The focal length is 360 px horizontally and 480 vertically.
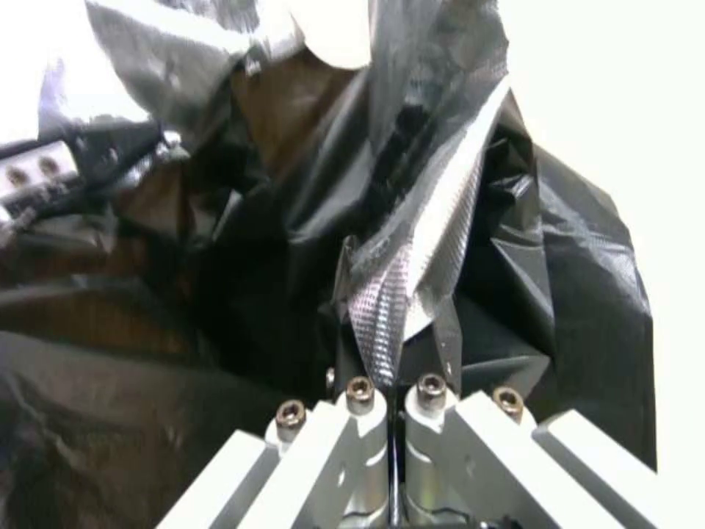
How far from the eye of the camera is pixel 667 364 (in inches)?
8.19

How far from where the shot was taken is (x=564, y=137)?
246mm

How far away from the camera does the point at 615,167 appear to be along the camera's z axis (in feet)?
0.775

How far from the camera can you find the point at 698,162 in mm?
221
